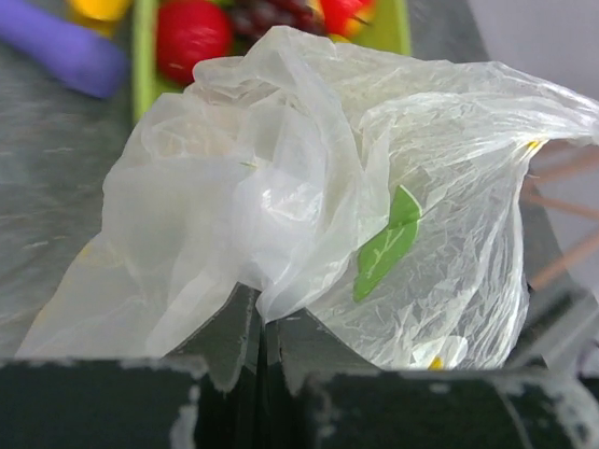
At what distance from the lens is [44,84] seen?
14.03 inches

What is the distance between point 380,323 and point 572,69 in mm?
722

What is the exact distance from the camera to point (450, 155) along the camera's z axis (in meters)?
0.170

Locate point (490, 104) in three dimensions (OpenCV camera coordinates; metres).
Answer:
(0.072, -0.045, 0.179)

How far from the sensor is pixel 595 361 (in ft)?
2.506

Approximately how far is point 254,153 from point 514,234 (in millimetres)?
99

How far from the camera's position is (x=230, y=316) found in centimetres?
10.1

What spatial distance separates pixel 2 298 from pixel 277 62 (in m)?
0.277

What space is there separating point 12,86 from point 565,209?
754 mm

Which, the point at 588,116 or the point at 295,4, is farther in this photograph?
the point at 295,4

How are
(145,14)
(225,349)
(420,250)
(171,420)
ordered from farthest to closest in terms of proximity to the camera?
1. (145,14)
2. (420,250)
3. (225,349)
4. (171,420)

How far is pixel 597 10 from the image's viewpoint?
2.187 ft

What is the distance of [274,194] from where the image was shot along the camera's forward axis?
0.125m

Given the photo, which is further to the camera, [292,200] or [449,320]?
[449,320]

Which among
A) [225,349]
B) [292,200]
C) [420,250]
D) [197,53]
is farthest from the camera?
[197,53]

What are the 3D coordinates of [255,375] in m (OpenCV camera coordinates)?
(-0.007, 0.022, 0.069)

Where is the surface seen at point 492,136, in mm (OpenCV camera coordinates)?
(71, -33, 175)

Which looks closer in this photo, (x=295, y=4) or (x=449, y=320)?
(x=449, y=320)

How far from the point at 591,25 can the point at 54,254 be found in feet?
2.466

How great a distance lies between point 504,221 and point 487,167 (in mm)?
20

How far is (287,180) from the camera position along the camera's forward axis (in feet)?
0.417

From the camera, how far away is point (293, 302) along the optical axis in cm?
11.0

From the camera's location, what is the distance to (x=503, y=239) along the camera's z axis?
168mm
